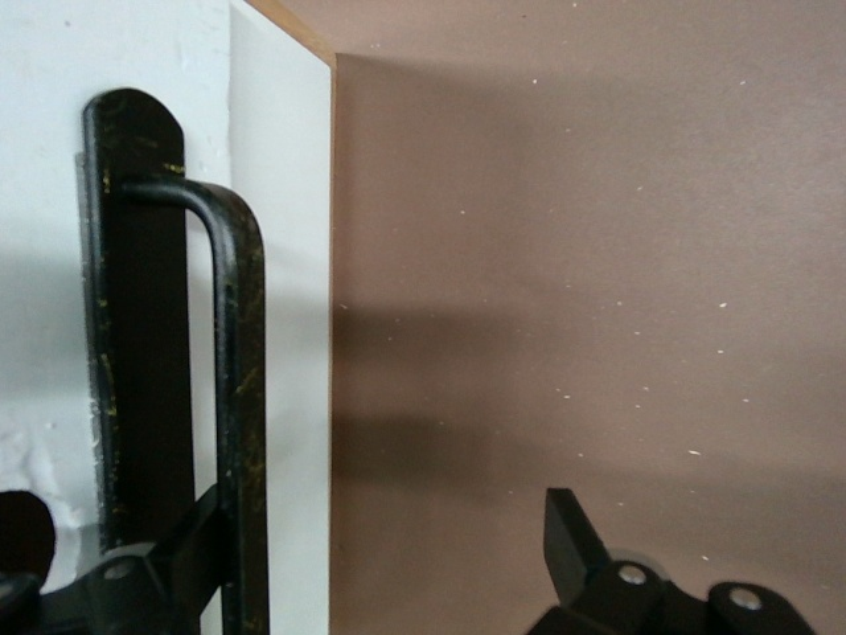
Question: Does the black bar handle @ (238, 397) appear on the right-hand side relative to the gripper?
A: No B: Yes
Answer: A

Question: Looking at the wrist camera feed, what's the up/down separation between the black bar handle @ (238, 397) and the gripper's pointing line?
A: down by 4.9 cm B: up by 4.9 cm
Answer: B

Question: please estimate depth for the black bar handle @ (238, 397)
A: 23.2 cm B: 11.8 cm
Answer: B

